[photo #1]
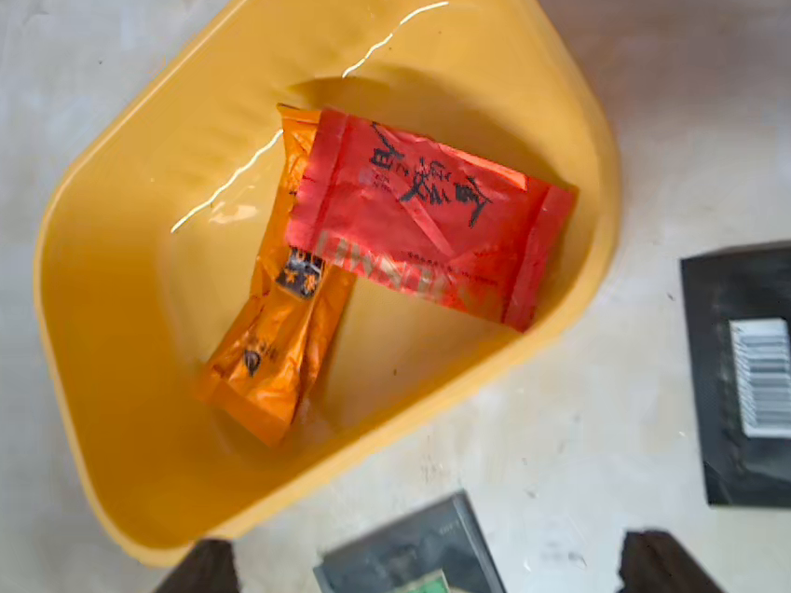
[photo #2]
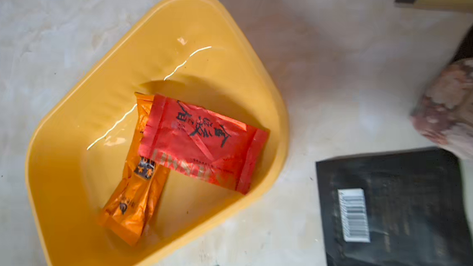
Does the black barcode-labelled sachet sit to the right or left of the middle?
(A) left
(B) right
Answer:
(B)
